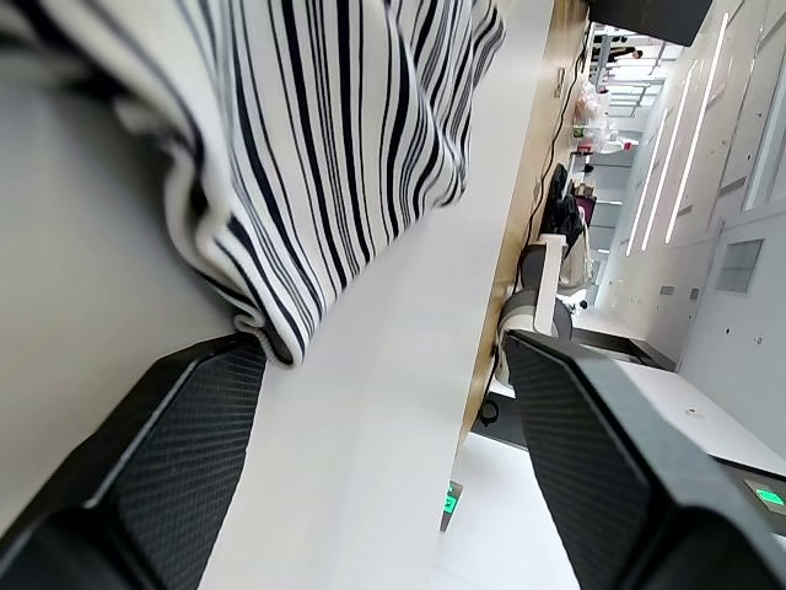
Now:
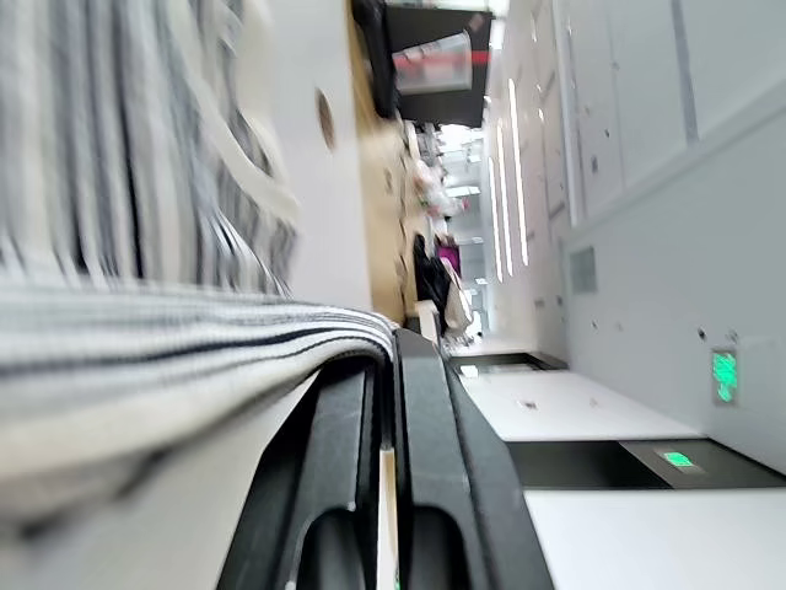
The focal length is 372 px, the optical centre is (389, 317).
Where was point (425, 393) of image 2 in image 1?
moved
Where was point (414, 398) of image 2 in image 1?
moved
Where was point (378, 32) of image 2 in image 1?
out of view
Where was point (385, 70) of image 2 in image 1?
out of view
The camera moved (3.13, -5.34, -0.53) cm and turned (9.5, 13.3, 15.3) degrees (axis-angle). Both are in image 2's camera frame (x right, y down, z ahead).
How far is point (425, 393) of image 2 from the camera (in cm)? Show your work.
Match in image 1: it moved, so can't triangulate
Depth by eye ≈ 6.8 cm
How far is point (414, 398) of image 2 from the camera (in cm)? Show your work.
Match in image 1: it moved, so can't triangulate
Depth by eye ≈ 6.7 cm
